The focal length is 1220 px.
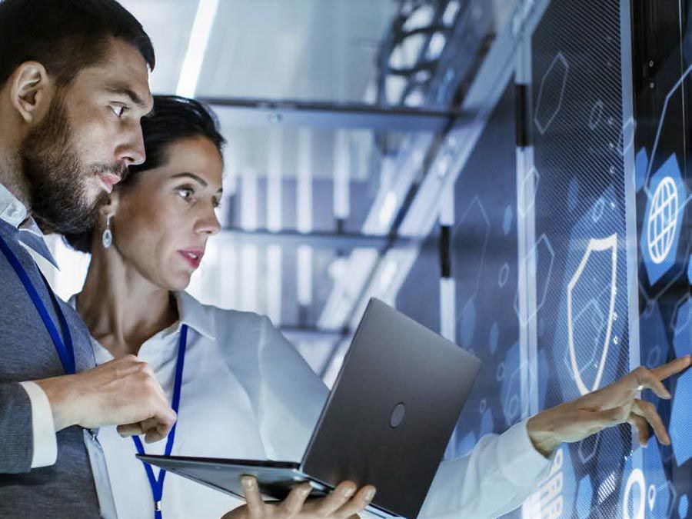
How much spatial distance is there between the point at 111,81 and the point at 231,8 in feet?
7.01

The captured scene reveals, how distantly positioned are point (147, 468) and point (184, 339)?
0.30 m

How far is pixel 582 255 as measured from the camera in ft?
8.77

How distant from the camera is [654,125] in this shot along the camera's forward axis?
225cm

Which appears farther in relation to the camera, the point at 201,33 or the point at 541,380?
the point at 201,33

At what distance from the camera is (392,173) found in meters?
5.08

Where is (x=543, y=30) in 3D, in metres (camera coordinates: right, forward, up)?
(0.50, 3.06, 0.57)

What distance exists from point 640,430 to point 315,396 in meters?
0.63

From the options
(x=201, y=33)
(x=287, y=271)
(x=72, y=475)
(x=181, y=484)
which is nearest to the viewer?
(x=72, y=475)

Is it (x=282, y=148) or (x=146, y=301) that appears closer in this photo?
(x=146, y=301)

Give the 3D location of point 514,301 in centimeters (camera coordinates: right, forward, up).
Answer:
(46, 331, -11)

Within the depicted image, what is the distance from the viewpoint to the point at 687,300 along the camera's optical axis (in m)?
2.06

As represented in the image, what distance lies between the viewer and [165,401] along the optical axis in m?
1.68

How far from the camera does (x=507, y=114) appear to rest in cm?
344

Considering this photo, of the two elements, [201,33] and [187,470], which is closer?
[187,470]

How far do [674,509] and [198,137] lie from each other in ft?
4.00

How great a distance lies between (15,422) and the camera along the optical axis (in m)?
1.55

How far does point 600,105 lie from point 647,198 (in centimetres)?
37

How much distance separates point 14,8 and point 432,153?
270 cm

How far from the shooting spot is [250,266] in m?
5.86

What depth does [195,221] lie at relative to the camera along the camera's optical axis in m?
2.50

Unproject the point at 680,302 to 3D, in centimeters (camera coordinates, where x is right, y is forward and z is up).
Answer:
(57, 209, -7)

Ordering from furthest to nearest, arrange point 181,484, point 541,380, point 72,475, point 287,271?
point 287,271, point 541,380, point 181,484, point 72,475
